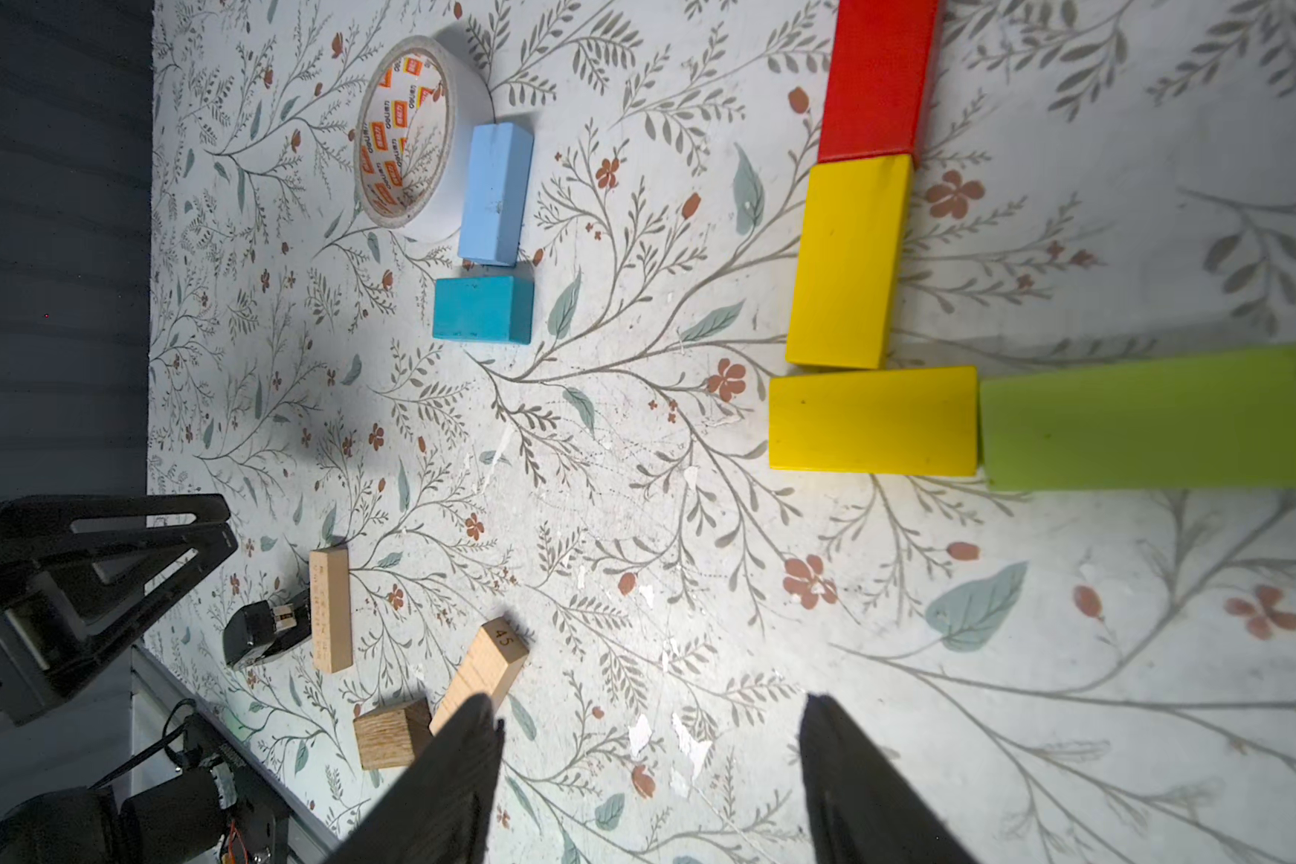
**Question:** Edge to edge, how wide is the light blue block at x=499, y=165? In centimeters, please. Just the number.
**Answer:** 3.1

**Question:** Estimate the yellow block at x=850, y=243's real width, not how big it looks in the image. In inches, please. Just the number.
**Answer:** 1.2

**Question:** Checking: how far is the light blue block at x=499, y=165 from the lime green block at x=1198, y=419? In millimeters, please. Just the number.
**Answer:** 269

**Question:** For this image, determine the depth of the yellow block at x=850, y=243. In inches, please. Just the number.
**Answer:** 6.3

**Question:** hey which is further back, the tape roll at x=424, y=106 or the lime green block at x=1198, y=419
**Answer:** tape roll

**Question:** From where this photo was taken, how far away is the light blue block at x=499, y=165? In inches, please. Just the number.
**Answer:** 9.6

